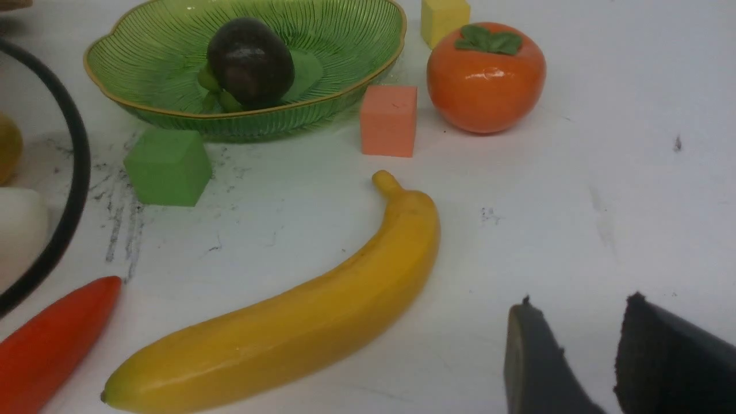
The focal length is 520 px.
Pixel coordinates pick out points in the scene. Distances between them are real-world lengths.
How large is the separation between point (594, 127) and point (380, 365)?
23.7 cm

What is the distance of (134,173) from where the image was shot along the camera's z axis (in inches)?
12.37

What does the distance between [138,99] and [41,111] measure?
9.0cm

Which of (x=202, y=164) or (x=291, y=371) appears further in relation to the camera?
(x=202, y=164)

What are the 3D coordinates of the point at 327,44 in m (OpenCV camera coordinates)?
(-0.047, -0.156, 0.474)

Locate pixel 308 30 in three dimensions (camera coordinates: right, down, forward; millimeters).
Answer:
(-66, -173, 487)

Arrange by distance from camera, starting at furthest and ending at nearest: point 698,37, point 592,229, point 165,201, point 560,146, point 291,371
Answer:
point 698,37 > point 560,146 > point 165,201 > point 592,229 > point 291,371

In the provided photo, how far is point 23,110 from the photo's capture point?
1.386 ft

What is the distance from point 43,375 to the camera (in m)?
0.229

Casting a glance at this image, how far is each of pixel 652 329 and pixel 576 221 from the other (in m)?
0.213

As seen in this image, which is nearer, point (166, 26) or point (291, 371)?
point (291, 371)

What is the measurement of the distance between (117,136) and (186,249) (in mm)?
143

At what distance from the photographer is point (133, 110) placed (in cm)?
34.8

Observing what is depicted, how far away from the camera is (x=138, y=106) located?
13.42 inches

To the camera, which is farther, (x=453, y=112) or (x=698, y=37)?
(x=698, y=37)

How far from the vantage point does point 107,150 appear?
37.6cm

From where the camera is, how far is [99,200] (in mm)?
336

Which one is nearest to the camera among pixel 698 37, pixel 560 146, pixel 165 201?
pixel 165 201

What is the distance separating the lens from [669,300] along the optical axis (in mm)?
261

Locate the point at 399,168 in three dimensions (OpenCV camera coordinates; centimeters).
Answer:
(1.3, -3.2, 34.6)

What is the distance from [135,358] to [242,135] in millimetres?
181

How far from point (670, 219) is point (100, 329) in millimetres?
312

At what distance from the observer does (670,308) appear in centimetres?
25.7
